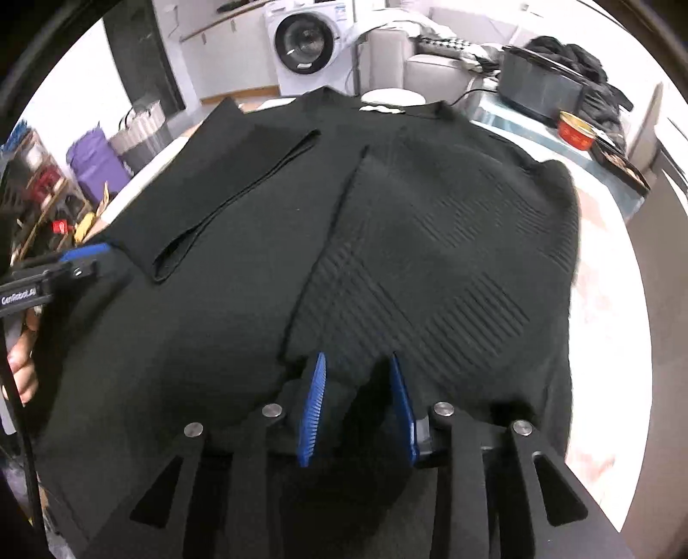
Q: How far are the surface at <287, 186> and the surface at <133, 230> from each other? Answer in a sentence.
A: Measured point to point, the surface at <287, 186> and the surface at <133, 230> are 178 mm apart.
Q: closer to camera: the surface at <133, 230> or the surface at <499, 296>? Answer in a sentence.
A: Of the surface at <499, 296> and the surface at <133, 230>, the one nearer the lens is the surface at <499, 296>.
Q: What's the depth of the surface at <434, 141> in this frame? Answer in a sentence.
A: In camera coordinates, the surface at <434, 141> has a depth of 248 mm.
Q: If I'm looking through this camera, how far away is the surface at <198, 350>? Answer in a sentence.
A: The distance between the camera and the surface at <198, 350> comes out to 147 mm.
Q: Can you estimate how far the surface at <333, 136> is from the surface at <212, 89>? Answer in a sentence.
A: The actual distance between the surface at <212, 89> and the surface at <333, 136> is close to 3018 mm.
